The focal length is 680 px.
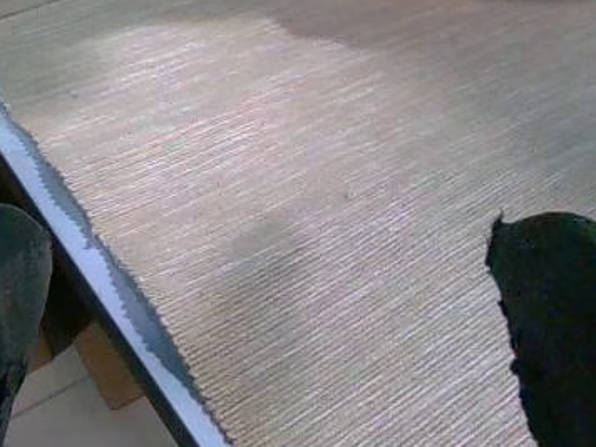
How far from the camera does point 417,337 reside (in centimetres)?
17.1

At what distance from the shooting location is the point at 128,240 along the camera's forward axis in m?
0.187

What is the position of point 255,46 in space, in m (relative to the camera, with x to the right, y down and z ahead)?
(-0.016, -0.067, 0.253)

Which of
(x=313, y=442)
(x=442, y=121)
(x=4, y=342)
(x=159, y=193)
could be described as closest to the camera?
(x=4, y=342)

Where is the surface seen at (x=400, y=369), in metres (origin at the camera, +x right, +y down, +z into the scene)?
(0.024, 0.034, 0.165)

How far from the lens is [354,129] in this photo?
223mm

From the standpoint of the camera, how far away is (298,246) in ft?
0.619

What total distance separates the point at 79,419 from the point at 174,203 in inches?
27.21

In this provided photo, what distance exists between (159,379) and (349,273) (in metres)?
0.057

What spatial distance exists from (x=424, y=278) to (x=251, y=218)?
50 millimetres

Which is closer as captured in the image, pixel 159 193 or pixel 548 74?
pixel 159 193

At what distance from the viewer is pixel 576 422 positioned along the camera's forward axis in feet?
0.273

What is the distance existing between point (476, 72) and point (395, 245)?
89 millimetres

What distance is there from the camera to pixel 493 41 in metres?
0.259

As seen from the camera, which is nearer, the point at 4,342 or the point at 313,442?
the point at 4,342

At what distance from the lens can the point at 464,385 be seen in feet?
0.535

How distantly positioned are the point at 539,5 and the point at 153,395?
0.216 meters

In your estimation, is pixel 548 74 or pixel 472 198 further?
pixel 548 74

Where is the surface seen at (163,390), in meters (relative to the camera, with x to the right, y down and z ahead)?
(-0.032, 0.040, 0.160)

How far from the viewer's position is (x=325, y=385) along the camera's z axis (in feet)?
0.529

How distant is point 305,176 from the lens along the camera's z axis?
0.207m

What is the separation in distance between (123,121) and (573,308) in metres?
0.171

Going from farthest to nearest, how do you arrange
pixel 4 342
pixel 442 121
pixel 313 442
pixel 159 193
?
pixel 442 121 > pixel 159 193 > pixel 313 442 > pixel 4 342
